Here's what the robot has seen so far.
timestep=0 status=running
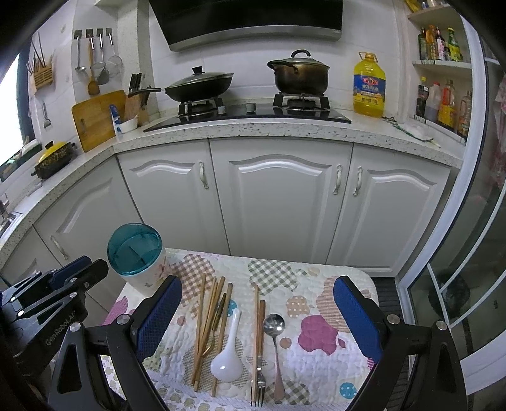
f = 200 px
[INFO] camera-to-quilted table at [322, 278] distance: 39.5 cm
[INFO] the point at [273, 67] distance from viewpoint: 56.9 cm
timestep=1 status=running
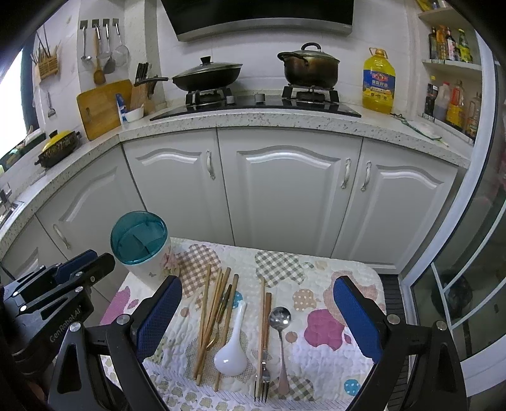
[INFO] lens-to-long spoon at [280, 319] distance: 30.8 cm
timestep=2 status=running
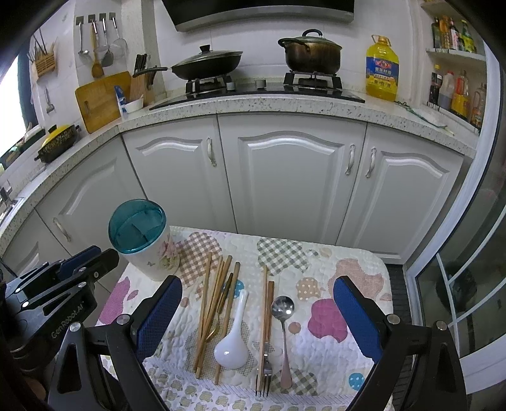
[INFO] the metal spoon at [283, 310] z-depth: 30.6 cm
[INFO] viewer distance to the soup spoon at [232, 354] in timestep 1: 26.9 cm
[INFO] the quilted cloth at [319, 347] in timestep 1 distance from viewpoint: 27.3 cm
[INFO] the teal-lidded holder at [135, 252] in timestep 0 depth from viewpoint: 36.4 cm
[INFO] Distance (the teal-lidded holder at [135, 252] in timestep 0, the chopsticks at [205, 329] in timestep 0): 21.8 cm
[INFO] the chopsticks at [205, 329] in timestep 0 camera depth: 31.8 cm
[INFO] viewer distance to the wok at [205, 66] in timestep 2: 56.5 cm
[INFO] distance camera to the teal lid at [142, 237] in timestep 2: 35.3 cm
